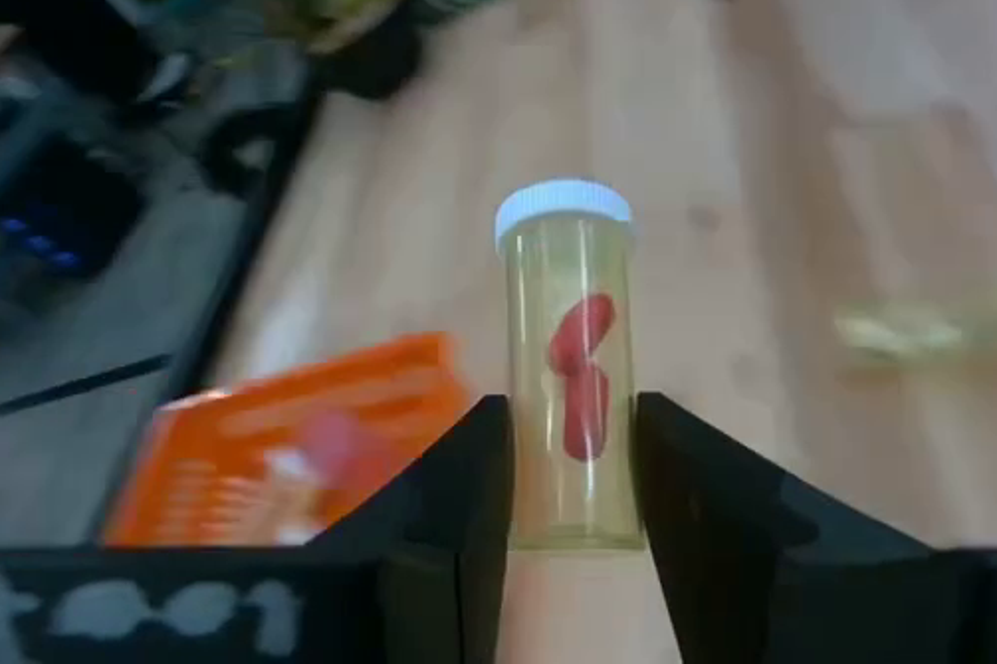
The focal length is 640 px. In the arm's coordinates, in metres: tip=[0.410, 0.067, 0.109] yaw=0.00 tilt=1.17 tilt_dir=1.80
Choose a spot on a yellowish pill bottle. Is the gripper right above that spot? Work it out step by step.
Yellowish pill bottle: at (571, 397)
Where the gripper would land: (581, 425)
Offset right in the picture ~ 0.004 m
Offset up in the picture ~ -0.004 m
Picture right, in the arm's axes = (cos(yaw), sin(yaw)) = (cos(0.00), sin(0.00)) = (1.000, 0.000)
Picture up, in the arm's axes = (-sin(yaw), cos(yaw)) = (0.000, 1.000)
Move = offset right * picture right + offset up * picture up = 0.004 * (1.000, 0.000) + (-0.004) * (0.000, 1.000) = (0.004, -0.004) m
Target = tip + move = (0.410, 0.067) + (0.004, -0.004) = (0.414, 0.063) m
Length of the move = sqrt(0.004**2 + (-0.004)**2) = 0.006 m
Lined up (within 0.02 m)? 0.006 < 0.02, so yes
